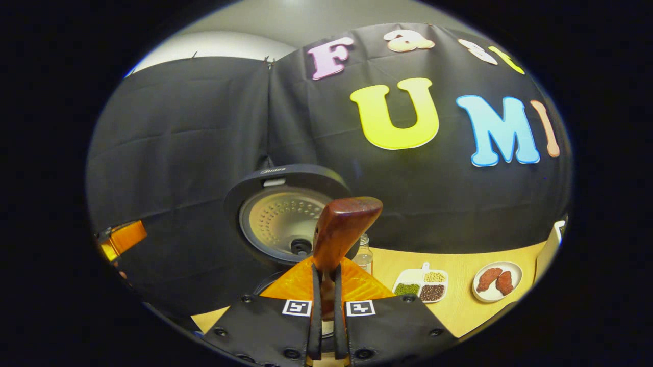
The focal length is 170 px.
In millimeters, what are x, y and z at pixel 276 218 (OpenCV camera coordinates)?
(-97, 71, 296)

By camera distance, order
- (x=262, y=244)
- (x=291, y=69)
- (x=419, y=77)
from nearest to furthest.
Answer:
(x=262, y=244) → (x=419, y=77) → (x=291, y=69)

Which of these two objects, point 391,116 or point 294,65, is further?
point 294,65

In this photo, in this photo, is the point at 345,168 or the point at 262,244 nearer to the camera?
the point at 262,244

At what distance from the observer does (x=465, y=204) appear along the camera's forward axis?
476 millimetres

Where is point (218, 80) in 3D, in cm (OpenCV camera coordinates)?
(-70.1, -76.5, 64.4)

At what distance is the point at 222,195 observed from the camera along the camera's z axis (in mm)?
704

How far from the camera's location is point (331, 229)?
83mm

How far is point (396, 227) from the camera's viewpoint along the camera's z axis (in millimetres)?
636

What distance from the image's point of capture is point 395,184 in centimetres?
62.1

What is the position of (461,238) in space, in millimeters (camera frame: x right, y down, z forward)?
(568, 252, 483)

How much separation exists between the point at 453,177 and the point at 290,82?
1.041 metres

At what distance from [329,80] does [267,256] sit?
886 mm

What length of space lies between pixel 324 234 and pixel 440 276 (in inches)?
18.66

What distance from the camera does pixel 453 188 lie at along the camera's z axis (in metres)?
0.499

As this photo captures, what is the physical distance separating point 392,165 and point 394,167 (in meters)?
0.012

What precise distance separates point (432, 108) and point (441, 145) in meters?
0.179

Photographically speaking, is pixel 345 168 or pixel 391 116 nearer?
pixel 391 116

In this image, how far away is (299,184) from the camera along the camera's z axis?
0.783 ft

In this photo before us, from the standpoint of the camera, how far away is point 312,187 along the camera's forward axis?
0.242 metres

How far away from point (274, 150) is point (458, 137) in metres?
0.920

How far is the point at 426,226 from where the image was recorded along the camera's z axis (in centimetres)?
57.0

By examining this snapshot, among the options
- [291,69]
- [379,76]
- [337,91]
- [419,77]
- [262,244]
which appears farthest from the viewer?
[291,69]
